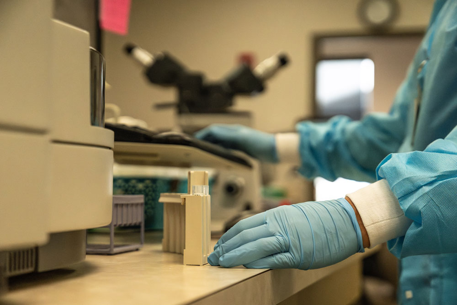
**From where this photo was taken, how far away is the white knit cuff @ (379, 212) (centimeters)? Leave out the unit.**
68.2

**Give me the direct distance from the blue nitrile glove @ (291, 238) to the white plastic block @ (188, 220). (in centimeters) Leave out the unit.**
11.1

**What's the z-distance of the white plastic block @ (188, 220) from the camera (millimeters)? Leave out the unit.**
628

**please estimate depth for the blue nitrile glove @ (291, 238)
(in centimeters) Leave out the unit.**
62.9

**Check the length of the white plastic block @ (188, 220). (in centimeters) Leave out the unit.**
10.0

